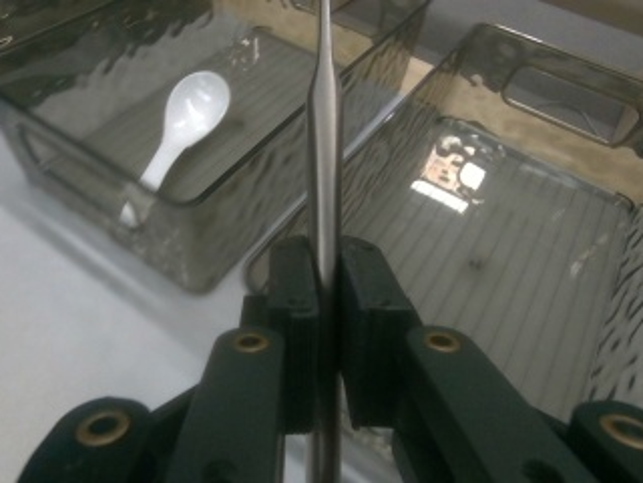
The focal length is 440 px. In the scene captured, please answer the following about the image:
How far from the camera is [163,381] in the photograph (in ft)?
0.67

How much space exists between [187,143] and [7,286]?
134 mm

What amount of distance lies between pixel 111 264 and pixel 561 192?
0.30 meters

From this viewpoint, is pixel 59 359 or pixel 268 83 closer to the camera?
pixel 59 359

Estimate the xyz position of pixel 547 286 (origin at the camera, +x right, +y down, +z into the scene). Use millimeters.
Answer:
(134, 27, 272)

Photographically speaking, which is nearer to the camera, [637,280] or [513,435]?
[513,435]

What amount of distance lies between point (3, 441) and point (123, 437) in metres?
0.18

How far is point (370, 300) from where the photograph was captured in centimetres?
7.6

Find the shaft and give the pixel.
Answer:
[320,151]

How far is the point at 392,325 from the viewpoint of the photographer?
0.244 feet

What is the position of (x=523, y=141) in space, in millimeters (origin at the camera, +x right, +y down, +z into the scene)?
(152, -75, 344)

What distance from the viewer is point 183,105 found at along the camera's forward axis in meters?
0.30

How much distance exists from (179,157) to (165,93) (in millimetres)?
75

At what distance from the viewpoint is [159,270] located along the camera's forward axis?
231 millimetres

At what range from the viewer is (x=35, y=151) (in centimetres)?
22.0

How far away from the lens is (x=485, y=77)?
32.7 centimetres

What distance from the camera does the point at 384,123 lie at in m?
0.22

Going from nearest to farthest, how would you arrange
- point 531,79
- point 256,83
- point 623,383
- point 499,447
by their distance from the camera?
point 499,447
point 623,383
point 531,79
point 256,83
